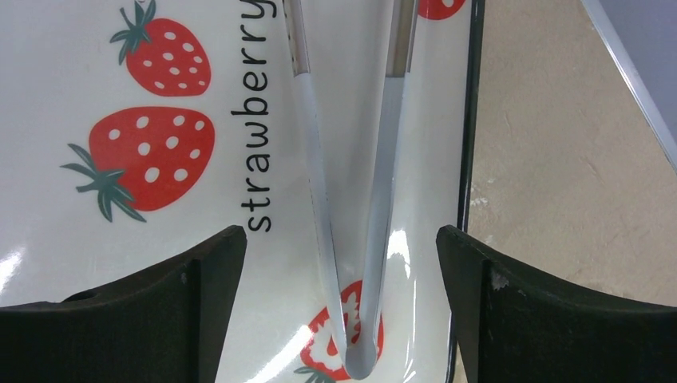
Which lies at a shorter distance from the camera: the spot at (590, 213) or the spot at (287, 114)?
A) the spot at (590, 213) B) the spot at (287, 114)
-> B
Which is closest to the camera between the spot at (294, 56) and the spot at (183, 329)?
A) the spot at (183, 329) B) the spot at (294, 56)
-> A
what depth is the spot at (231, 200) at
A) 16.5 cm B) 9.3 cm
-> A
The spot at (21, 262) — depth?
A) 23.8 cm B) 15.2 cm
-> B
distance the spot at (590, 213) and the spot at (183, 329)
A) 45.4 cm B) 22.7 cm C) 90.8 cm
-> B
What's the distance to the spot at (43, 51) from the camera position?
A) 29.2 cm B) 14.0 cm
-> B
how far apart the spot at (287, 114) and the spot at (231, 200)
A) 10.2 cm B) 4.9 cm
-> B
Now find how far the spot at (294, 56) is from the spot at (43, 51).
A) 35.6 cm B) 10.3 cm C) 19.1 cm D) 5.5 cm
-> B
